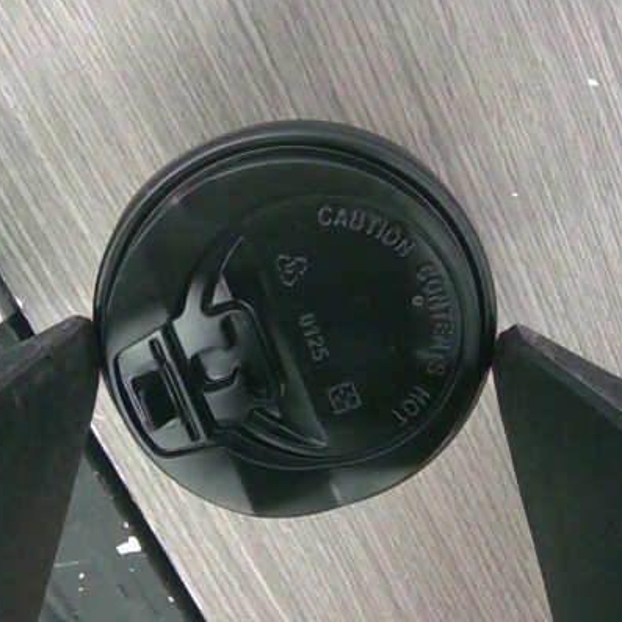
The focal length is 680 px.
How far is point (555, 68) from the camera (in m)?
0.229
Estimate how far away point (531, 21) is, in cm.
22.5
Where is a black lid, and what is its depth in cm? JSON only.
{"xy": [295, 304], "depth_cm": 13.8}
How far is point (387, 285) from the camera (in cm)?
13.6
